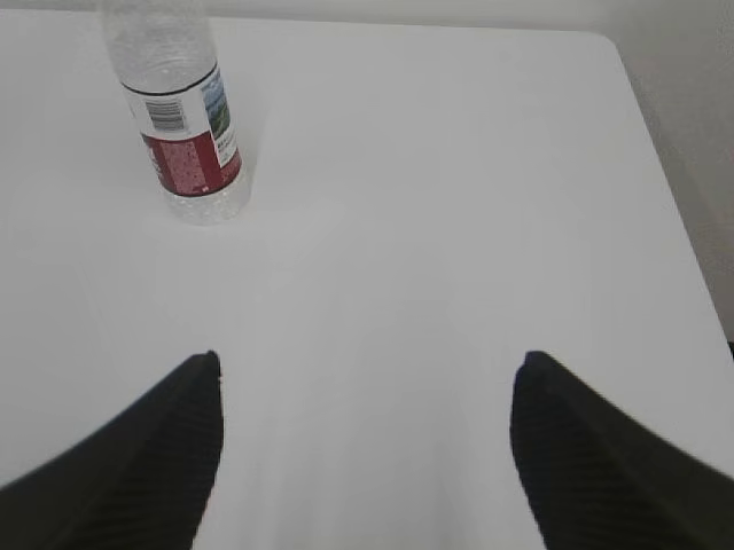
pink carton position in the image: Can't see any pink carton
pixel (639,432) distance from viewpoint: 8.5 cm
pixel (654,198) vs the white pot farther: Not visible
